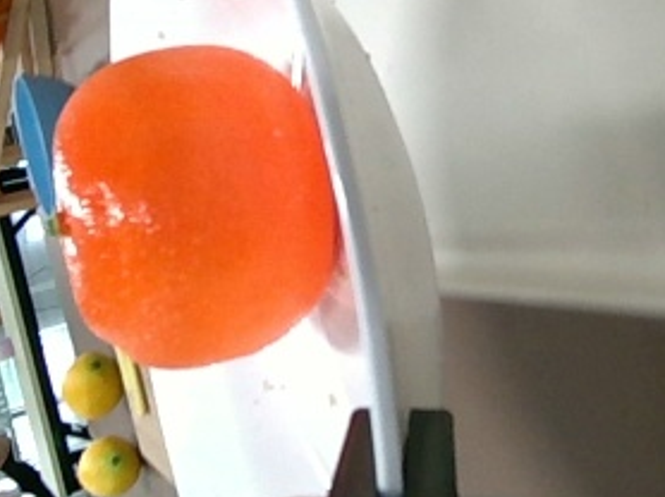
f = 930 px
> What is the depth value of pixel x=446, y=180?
About 32.8 cm
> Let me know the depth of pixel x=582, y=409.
About 29.6 cm
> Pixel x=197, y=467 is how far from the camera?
About 29.9 cm
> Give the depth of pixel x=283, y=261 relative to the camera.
About 19.8 cm
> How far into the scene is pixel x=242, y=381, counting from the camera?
About 27.6 cm
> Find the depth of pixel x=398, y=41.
About 33.3 cm
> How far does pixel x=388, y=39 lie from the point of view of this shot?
About 34.0 cm
